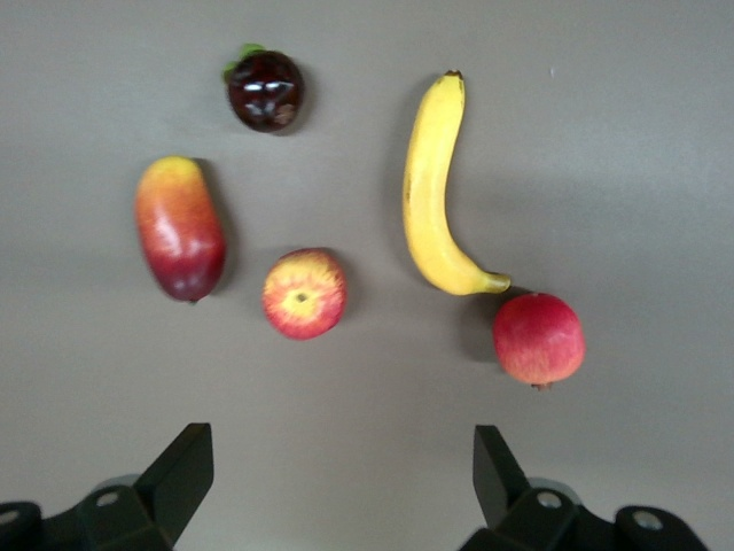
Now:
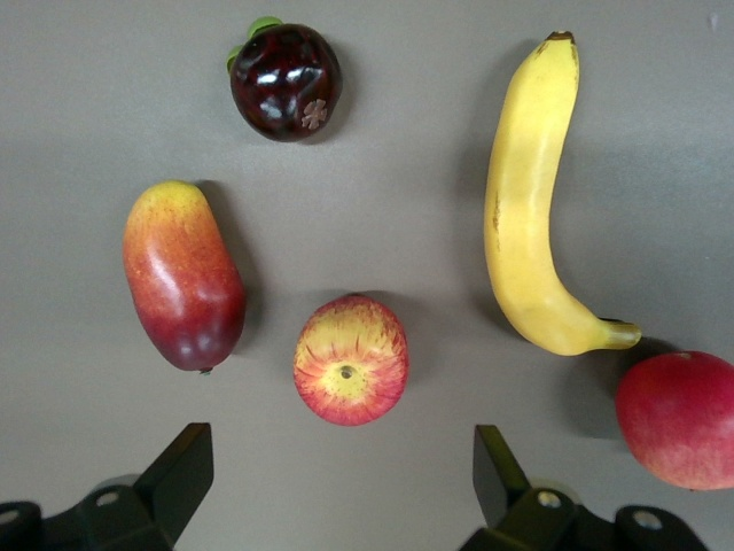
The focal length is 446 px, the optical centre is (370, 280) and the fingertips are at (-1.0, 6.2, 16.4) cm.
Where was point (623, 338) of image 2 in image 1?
[497, 284]
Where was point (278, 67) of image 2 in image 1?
[261, 80]
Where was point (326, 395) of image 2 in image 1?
[285, 314]
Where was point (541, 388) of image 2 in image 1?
[443, 322]
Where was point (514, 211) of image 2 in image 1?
[421, 189]
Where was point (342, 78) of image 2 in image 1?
[305, 90]
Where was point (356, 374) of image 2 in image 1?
[308, 299]
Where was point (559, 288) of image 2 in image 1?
[451, 244]
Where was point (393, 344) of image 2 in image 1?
[335, 279]
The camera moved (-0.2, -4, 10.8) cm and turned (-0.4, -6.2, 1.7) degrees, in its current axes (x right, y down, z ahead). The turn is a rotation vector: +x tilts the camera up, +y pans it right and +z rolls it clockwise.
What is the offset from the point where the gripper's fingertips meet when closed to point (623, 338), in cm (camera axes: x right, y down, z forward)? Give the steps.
In image 1: (497, 284)
Lens distortion: small
Corrected for the turn = (497, 284) rotated by (0.4, 6.2, -1.7) degrees = (551, 276)
Disparity in x = 551 - 623 = -72 px
Pixels from centre = 551 - 370 = 181 px
Depth = (focal length · move right - pixels from centre · move ahead) / disparity = (446 · (-0.2) - 181 · 10.8) / (-72) = (-89.2 - 1954.8) / (-72) = -2044 / (-72) = 28.4 cm
Right of the camera = (x - centre x) · depth / focal length = (623 - 370) · 28.4 / 446 = 16.1 cm
Down from the camera = (y - centre y) · depth / focal length = (338 - 280) · 28.4 / 446 = 3.7 cm
Offset = (right, down, depth) - fingertips = (16.1, 3.7, 28.4) - (-1.0, 6.2, 16.4) = (17.1, -2.5, 12.0) cm
Between the fingers? no
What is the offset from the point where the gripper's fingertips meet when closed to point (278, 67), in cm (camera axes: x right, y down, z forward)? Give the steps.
In image 1: (261, 80)
Lens distortion: small
Corrected for the turn = (261, 80) rotated by (0.4, 6.2, -1.7) degrees = (305, 83)
Disparity in x = 305 - 278 = 27 px
Pixels from centre = 305 - 370 = -65 px
Depth = (focal length · move right - pixels from centre · move ahead) / disparity = (446 · (-0.2) - (-65) · 10.8) / 27 = (-89.2 - (-702)) / 27 = 612.8 / 27 = 22.7 cm
Right of the camera = (x - centre x) · depth / focal length = (278 - 370) · 22.7 / 446 = -4.7 cm
Down from the camera = (y - centre y) · depth / focal length = (67 - 280) · 22.7 / 446 = -10.8 cm
Offset = (right, down, depth) - fingertips = (-4.7, -10.8, 22.7) - (-1.0, 6.2, 16.4) = (-3.7, -17.0, 6.3) cm
Between the fingers? no
